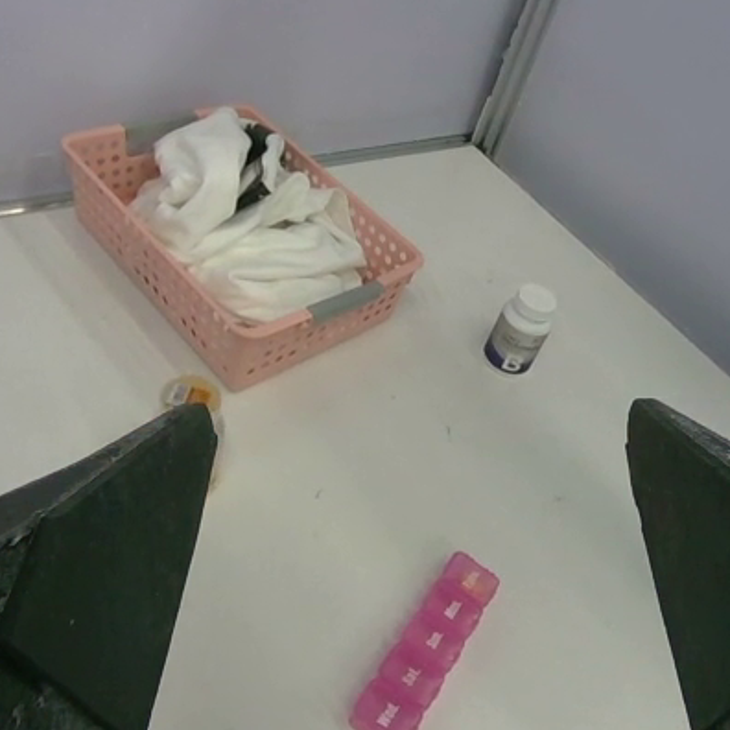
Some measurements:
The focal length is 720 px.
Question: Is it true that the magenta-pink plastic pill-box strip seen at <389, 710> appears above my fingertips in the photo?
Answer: No.

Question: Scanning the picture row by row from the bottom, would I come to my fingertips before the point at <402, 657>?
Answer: No.

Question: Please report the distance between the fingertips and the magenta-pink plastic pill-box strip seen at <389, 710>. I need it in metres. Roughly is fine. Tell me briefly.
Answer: Estimated at 0.36 metres.

